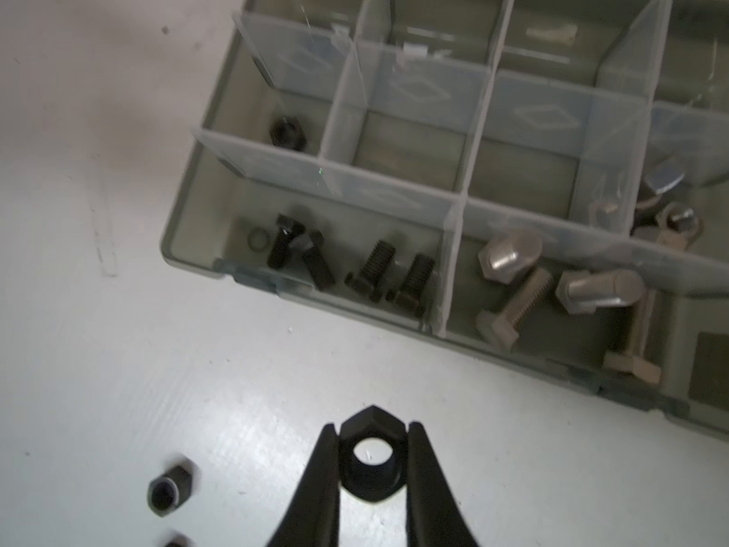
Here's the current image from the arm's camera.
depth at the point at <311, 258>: 18.7 cm
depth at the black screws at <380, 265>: 18.3 cm
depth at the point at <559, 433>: 17.7 cm
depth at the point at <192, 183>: 17.6 cm
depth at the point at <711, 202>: 17.4 cm
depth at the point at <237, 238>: 20.7 cm
